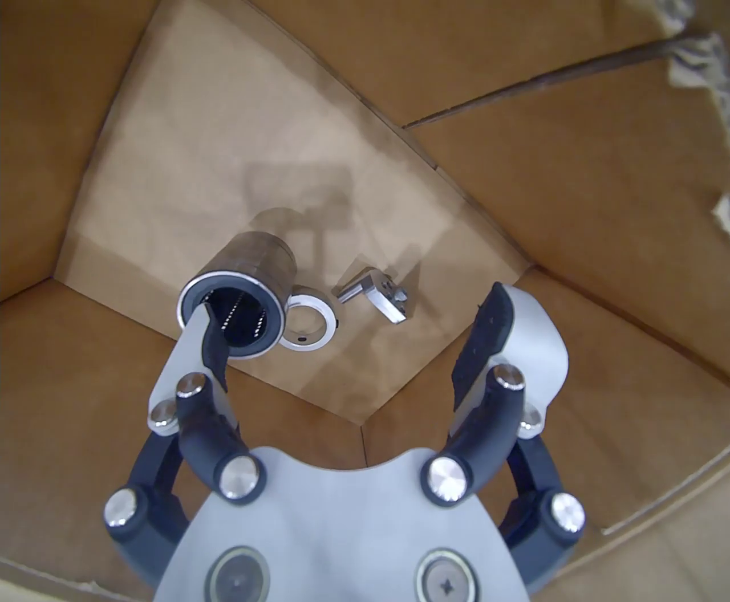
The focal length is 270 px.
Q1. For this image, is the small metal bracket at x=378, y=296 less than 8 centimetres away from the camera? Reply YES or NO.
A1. NO.

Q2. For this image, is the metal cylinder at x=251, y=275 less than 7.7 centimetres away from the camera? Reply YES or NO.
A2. NO.

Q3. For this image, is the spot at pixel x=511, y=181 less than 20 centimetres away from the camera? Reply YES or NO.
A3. YES.

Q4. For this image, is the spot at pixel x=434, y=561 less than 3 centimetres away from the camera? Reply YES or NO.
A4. NO.

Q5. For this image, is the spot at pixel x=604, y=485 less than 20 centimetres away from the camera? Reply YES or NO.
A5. YES.

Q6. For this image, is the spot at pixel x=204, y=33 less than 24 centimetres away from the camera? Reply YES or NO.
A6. YES.

